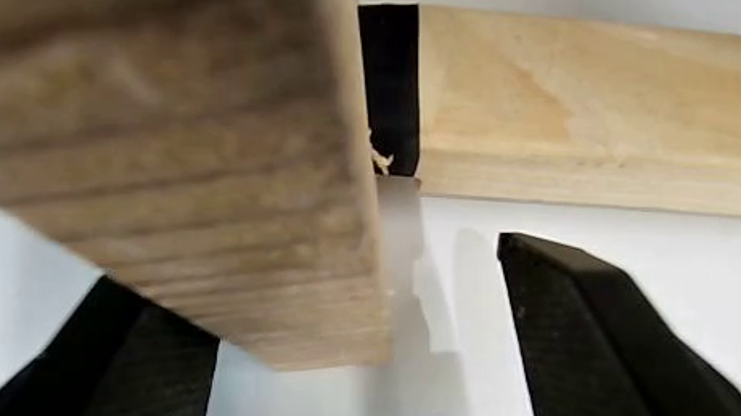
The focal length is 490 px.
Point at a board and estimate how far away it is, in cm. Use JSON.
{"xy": [542, 110], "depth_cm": 10.9}
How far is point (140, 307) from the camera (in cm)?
6.4
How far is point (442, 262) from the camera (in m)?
0.12
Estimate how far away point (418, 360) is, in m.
0.11
